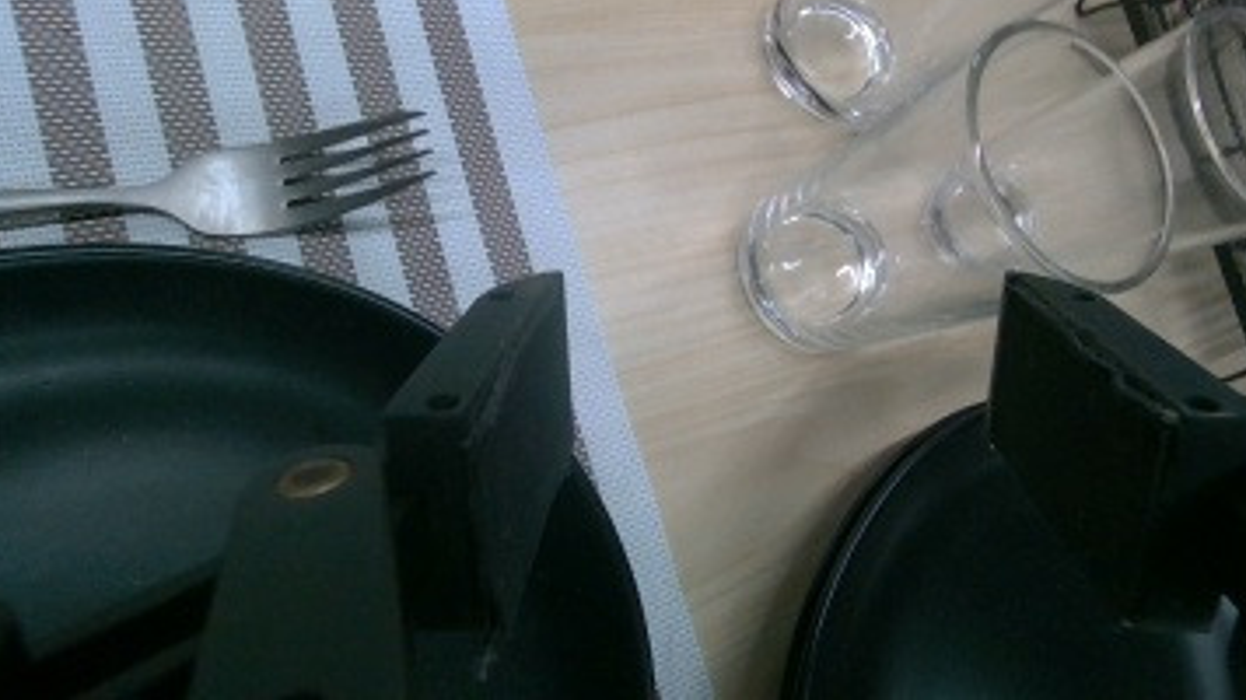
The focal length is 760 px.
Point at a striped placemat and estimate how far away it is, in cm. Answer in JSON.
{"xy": [218, 5], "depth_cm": 19.7}
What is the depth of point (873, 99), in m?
0.27
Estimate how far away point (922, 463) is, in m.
0.22
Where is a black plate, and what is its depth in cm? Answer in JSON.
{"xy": [169, 362], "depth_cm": 16.3}
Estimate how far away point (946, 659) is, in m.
0.23
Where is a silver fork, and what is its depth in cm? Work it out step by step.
Pixel: (250, 190)
Edge pixels: (192, 157), (207, 233)
Size in pixels = sqrt((207 - 192)^2 + (233 - 157)^2) = 77 px
True size: about 2.0 cm
Depth = focal length * true size / size in pixels = 760 * 2.0 / 77 = 19.7 cm
